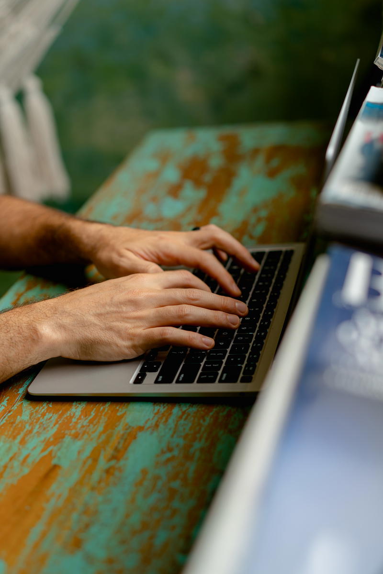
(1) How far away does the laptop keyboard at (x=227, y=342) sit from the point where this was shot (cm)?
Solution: approximately 74.9 centimeters
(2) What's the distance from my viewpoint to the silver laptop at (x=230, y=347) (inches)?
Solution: approximately 29.2 inches
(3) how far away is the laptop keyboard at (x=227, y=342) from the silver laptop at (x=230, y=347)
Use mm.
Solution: approximately 8 millimeters
